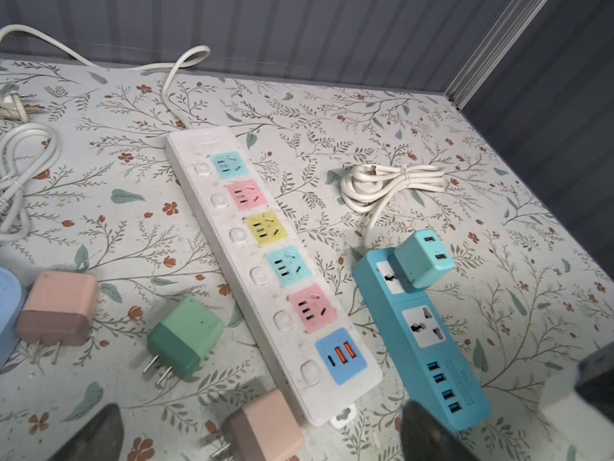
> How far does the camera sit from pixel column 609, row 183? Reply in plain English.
0.595 m.
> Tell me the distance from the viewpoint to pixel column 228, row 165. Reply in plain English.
Roughly 0.334 m.
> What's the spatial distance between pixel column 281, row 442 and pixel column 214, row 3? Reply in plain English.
Approximately 0.510 m.
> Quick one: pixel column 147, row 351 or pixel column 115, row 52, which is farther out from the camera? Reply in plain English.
I'd go with pixel column 115, row 52.
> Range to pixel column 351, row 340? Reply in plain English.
Pixel column 351, row 340 sits about 0.270 m away.
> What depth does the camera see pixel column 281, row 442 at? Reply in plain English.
0.208 m.
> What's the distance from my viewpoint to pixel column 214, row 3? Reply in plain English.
Its depth is about 0.444 m.
